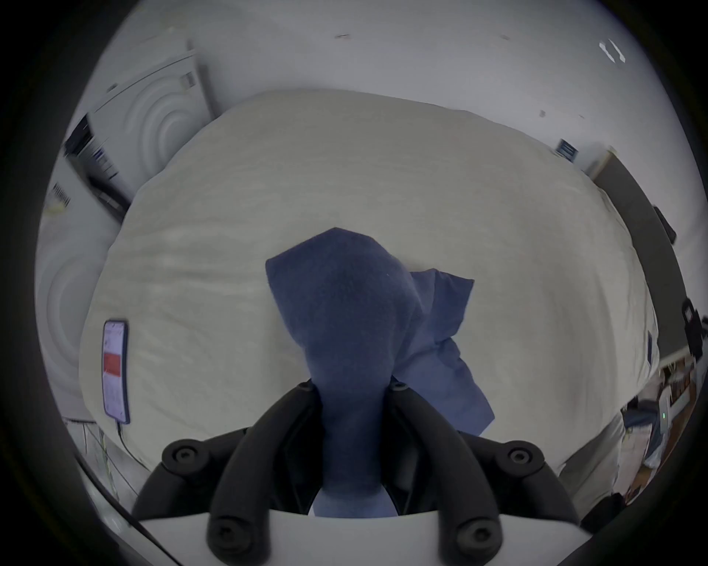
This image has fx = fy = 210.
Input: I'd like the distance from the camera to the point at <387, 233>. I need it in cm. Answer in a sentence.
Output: In this image, the depth of the point at <387, 233> is roughly 28.5 centimeters.
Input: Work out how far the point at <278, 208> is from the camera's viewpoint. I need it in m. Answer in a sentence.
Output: The point at <278, 208> is at a depth of 0.294 meters.
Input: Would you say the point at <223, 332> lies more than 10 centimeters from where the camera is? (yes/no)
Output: yes
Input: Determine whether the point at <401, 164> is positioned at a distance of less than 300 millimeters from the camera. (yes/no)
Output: no
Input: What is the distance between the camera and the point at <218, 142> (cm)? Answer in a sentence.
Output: The depth of the point at <218, 142> is 39.0 centimeters.
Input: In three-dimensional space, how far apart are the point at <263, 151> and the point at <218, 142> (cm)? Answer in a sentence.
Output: Measured point to point, the point at <263, 151> and the point at <218, 142> are 18.8 centimeters apart.
